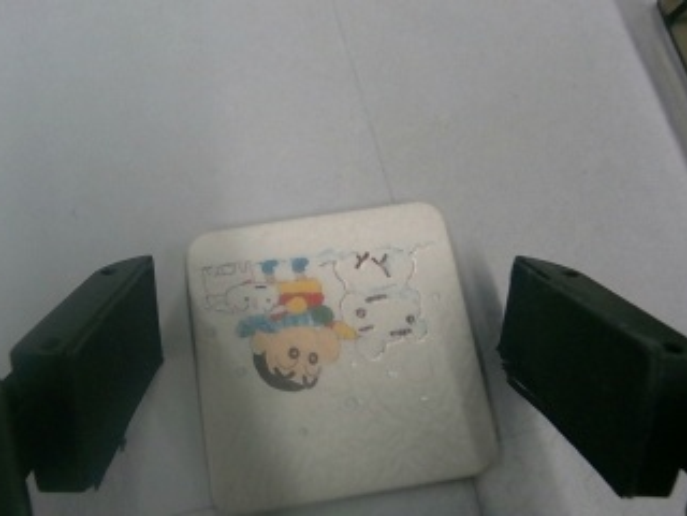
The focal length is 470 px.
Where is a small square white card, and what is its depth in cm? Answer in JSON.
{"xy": [344, 405], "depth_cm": 9.5}
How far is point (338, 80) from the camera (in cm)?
11.9
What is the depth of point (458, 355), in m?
0.097
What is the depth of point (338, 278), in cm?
10.0
